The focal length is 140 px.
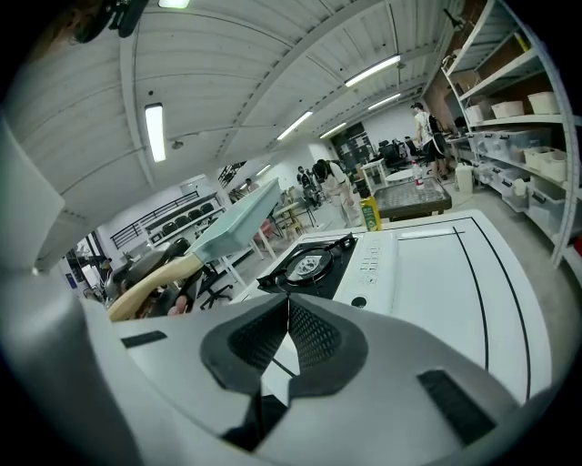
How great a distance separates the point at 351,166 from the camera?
5439 mm

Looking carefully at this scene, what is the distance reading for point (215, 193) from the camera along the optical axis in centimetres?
346.8

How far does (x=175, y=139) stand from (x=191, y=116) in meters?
0.48

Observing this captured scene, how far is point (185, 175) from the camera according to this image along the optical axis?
3212 mm

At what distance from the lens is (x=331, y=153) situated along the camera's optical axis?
216.05 inches

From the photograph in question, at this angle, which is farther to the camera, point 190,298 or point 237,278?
point 237,278

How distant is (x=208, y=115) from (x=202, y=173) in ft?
6.72

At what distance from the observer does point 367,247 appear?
0.29 metres

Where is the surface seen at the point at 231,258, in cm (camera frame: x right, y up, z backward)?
(-153.9, -75.4, -333.1)

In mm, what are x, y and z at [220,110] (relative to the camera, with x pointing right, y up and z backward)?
(-1290, 2160, -1876)

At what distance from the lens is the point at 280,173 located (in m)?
5.63

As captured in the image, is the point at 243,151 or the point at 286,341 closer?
the point at 286,341

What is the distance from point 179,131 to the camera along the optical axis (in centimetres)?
175.7

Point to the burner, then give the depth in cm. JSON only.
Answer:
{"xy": [307, 264], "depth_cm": 35.2}

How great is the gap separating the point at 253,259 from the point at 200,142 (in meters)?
3.04

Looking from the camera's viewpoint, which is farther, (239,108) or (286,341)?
(239,108)

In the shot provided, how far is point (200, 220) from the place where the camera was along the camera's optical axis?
3014 mm

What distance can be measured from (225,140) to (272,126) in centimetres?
135.6
